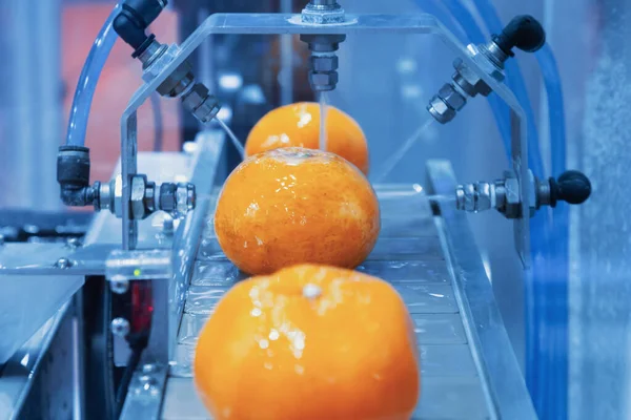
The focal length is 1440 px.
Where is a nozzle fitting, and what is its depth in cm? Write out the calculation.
Location: (323, 60)
Opposite edges: (323, 35), (323, 90)
Apparent size = 90 − 35 = 55 px
Real size ≈ 2.5 cm
Depth = focal length × real size / apparent size = 1440 × 2.5 / 55 = 65.5 cm
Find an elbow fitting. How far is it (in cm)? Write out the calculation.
Location: (75, 176)
Opposite edges: (68, 146), (82, 206)
Apparent size = √((82 − 68)² + (206 − 146)²) = 62 px
Real size ≈ 2.8 cm
Depth = focal length × real size / apparent size = 1440 × 2.8 / 62 = 65.0 cm
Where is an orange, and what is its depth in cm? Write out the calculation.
Location: (297, 212)
Opposite edges: (215, 214), (377, 208)
Apparent size = √((377 − 215)² + (214 − 208)²) = 162 px
Real size ≈ 6.9 cm
Depth = focal length × real size / apparent size = 1440 × 6.9 / 162 = 61.3 cm
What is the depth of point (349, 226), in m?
0.62
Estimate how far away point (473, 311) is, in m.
0.62
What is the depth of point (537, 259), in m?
0.80
